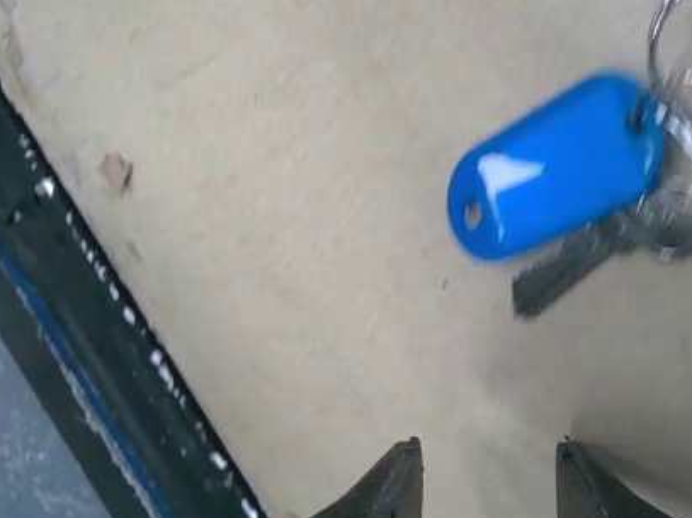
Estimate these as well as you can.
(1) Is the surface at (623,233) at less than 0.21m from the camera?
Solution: Yes.
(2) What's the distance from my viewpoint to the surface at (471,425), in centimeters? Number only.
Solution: 17
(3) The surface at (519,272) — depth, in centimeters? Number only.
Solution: 14
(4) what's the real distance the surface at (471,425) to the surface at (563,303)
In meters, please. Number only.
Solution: 0.04
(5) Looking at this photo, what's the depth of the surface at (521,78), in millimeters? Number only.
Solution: 127
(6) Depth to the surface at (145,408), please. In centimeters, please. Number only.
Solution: 28
